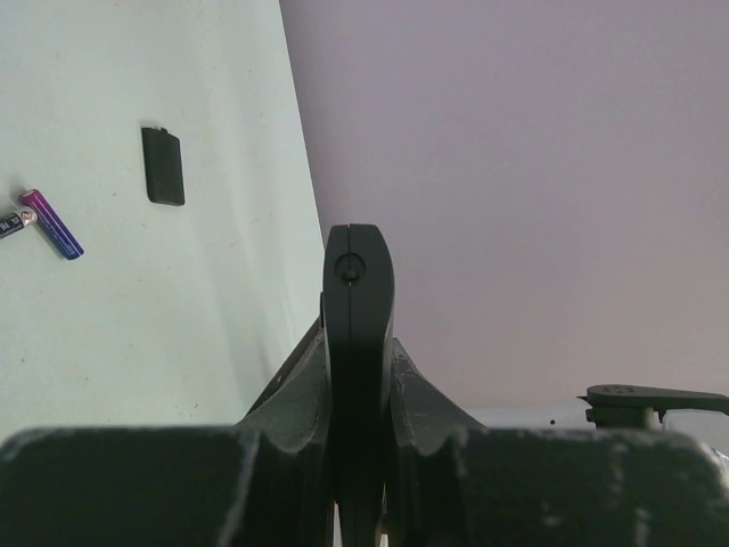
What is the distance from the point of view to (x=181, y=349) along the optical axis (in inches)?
14.16

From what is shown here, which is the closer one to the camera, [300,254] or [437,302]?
[300,254]

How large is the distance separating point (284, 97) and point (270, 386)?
0.383 metres

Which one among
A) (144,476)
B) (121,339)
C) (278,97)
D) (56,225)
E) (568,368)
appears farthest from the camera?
(568,368)

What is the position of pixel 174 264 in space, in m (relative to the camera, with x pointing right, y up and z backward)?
(-0.157, 0.010, -0.359)

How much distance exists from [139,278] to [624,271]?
0.685m

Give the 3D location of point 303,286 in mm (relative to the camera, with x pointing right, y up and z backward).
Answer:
(-92, -13, -633)

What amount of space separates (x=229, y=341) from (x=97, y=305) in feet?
0.528

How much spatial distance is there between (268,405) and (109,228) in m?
0.261

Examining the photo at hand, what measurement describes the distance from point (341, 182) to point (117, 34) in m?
0.450

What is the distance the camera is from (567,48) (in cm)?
61.0

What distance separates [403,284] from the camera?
0.783m

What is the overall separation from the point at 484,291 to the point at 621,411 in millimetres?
343

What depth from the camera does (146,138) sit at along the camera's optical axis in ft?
1.089

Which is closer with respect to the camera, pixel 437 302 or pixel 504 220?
pixel 504 220

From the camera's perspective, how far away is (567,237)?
69.9cm

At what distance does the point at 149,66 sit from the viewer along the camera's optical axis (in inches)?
13.54

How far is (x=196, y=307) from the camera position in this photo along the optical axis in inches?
15.12

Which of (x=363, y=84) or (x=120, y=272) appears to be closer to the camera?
(x=120, y=272)

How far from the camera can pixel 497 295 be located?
2.475ft

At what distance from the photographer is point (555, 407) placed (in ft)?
1.556

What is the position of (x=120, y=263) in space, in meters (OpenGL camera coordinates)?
(-0.170, 0.009, -0.302)

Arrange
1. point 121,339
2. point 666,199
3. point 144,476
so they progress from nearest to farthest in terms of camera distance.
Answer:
1. point 144,476
2. point 121,339
3. point 666,199
